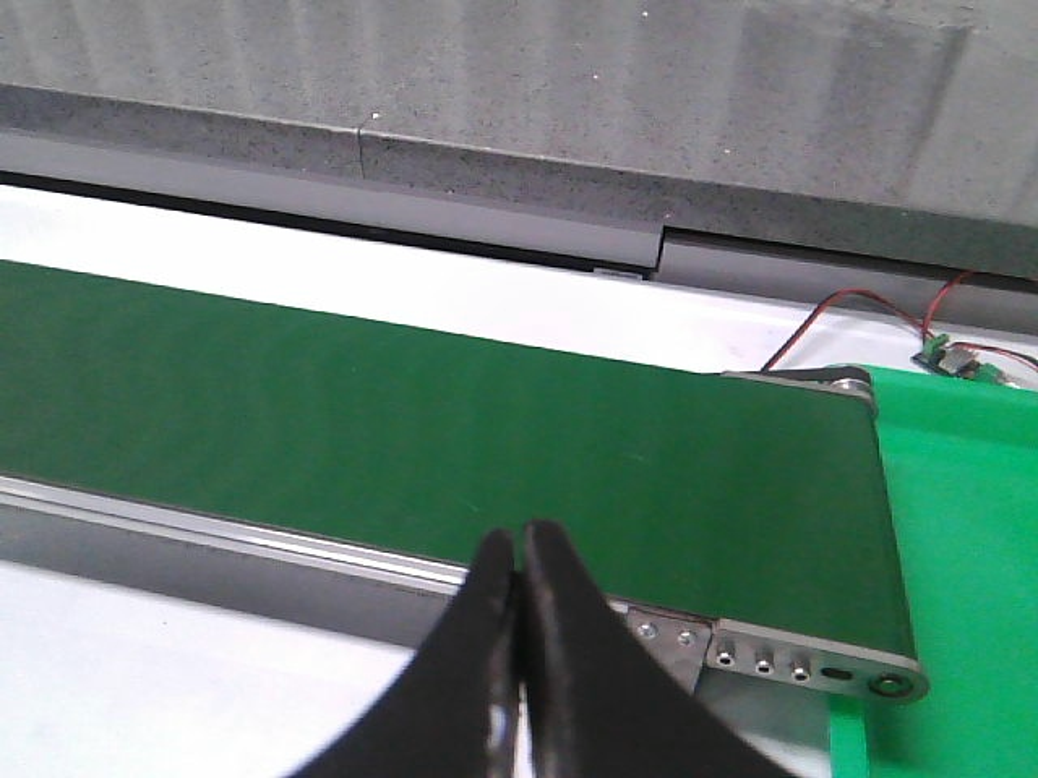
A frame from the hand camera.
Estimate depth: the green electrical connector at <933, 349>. 0.500 meters
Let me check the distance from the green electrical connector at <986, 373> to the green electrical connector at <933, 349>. 0.033 meters
